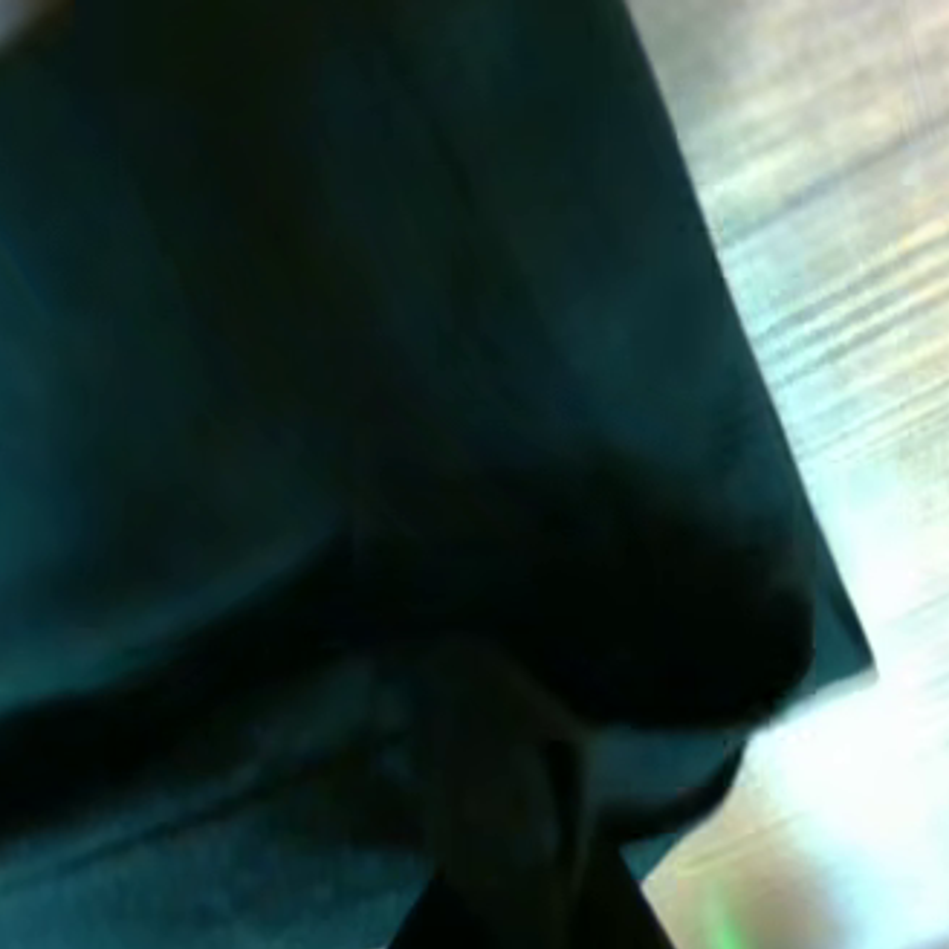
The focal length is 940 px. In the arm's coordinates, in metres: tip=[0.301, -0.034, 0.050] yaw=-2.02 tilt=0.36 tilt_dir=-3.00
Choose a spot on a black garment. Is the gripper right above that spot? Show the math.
Black garment: pixel (206, 389)
Where the gripper would land: (457, 529)
Gap right in the image ≈ -0.029 m
Gap up in the image ≈ 0.026 m
Image right, in the arm's axes = (cos(yaw), sin(yaw)) = (cos(-2.02), sin(-2.02)) = (-0.434, -0.901)
Image up, in the arm's axes = (-sin(yaw), cos(yaw)) = (0.901, -0.434)
Move = gap right × image right + gap up × image up = -0.029 × (-0.434, -0.901) + 0.026 × (0.901, -0.434) = (0.036, 0.015) m
New position = tip + move = (0.301, -0.034) + (0.036, 0.015) = (0.337, -0.019) m
Distance to move = √(0.036² + 0.015²) = 0.039 m
Lined up (within 0.02 m)? 0.039 ≥ 0.02, so no
